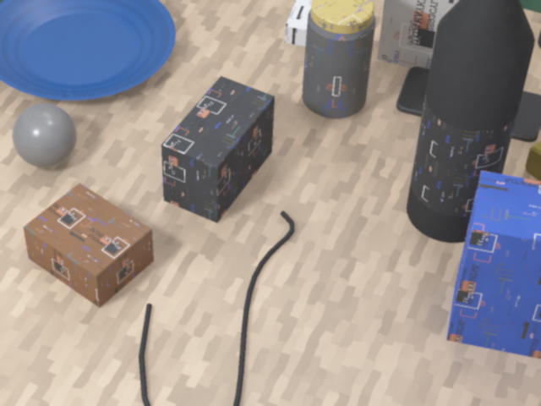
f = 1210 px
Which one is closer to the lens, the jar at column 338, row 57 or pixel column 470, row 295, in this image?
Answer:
Pixel column 470, row 295
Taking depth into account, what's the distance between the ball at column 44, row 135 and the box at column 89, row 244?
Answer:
0.5 ft
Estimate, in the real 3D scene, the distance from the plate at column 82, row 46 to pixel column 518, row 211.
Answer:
2.0 ft
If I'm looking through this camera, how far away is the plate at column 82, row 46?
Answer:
4.6 ft
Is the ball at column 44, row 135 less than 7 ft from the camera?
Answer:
Yep
